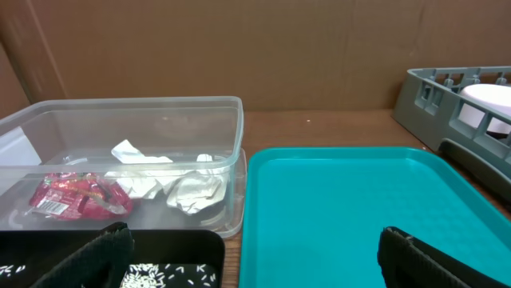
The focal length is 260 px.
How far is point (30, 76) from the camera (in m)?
0.60
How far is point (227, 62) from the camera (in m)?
0.57
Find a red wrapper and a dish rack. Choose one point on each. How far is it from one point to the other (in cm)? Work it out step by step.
Red wrapper: at (73, 196), depth ~ 27.4 cm
Dish rack: at (429, 103), depth ~ 47.2 cm
Offset across the image ~ 52.9 cm
Depth offset = 47.2 - 27.4 = 19.8 cm
Total distance = sqrt(offset across the image**2 + depth offset**2) = sqrt(52.9**2 + 19.8**2) = 56.5 cm
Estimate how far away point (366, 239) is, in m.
0.29
